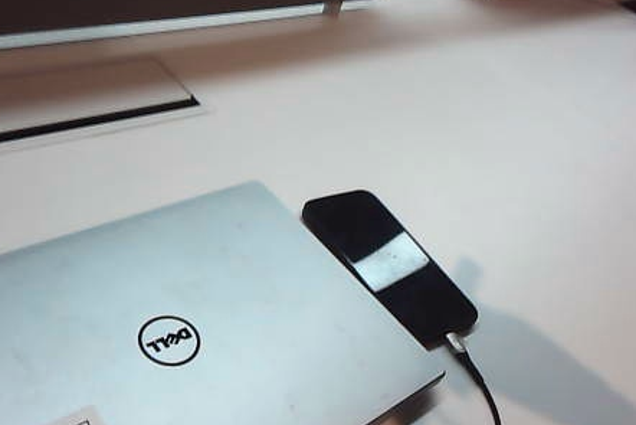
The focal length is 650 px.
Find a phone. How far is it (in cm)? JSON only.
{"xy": [350, 224], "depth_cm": 56.7}
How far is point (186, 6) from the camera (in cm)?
74.1
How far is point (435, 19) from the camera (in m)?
1.003
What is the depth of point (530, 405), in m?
0.478
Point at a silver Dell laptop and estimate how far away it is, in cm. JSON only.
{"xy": [219, 340], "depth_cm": 43.2}
